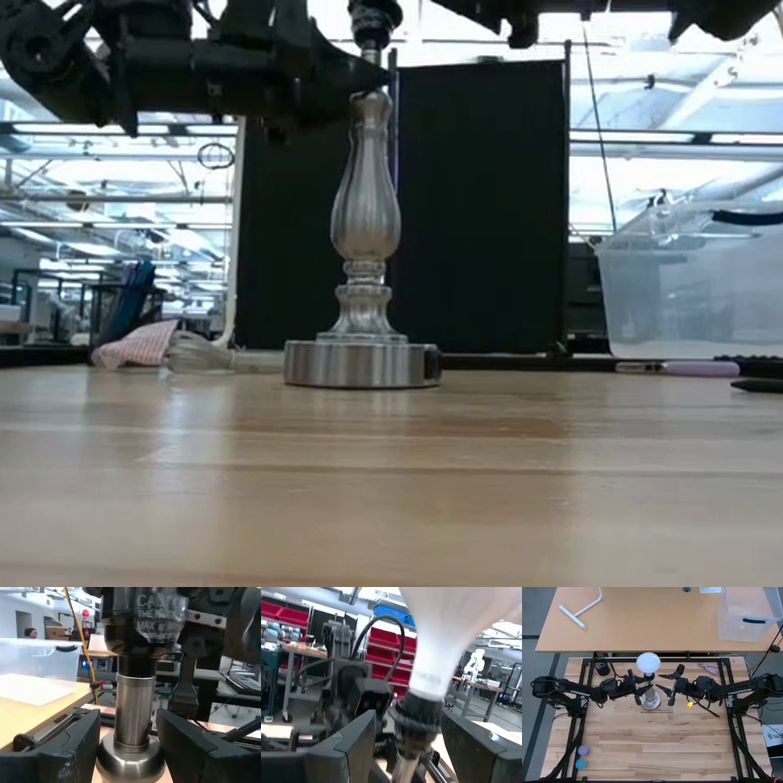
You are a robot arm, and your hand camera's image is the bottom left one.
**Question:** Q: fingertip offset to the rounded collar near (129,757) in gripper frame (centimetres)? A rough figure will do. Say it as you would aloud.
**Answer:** Zero centimetres to the left, then one centimetre down, then three centimetres back.

